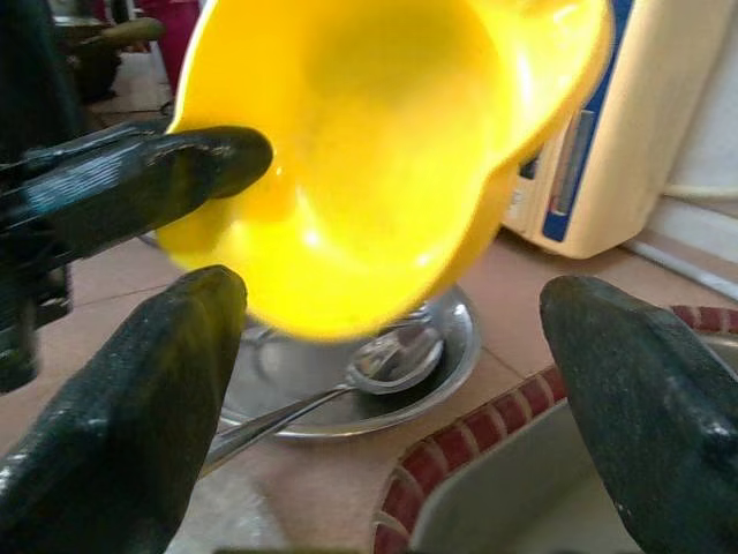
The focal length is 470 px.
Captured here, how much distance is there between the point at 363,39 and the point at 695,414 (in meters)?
0.140

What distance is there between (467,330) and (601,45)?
0.515 feet

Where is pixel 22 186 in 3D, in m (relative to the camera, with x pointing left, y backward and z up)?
(0.103, -0.138, 0.025)

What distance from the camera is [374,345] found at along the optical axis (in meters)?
0.241

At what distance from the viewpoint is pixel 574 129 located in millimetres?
295

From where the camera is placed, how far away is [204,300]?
0.081m

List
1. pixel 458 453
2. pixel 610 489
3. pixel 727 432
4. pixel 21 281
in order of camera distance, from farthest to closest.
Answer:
pixel 458 453, pixel 21 281, pixel 610 489, pixel 727 432

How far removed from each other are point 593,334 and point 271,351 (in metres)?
0.198

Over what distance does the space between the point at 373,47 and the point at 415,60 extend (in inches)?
0.62

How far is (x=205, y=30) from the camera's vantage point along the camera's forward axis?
14.3cm

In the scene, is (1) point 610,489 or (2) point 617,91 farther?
(2) point 617,91

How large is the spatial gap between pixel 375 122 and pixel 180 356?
120mm

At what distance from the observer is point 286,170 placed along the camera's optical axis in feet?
0.588

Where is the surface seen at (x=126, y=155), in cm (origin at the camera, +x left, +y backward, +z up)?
(7.3, -14.0, 3.5)

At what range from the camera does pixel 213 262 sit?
16.8 centimetres

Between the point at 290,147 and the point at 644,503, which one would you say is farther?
the point at 290,147

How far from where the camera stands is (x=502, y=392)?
23.8 centimetres

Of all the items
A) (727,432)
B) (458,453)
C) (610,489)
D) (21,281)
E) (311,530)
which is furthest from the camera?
(458,453)

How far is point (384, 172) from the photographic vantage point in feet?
0.545

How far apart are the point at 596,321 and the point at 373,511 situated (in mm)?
135

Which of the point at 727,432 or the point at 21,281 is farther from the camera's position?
the point at 21,281

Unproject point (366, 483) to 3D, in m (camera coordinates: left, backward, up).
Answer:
(0.000, -0.187, -0.086)

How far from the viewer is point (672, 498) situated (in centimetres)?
6.2
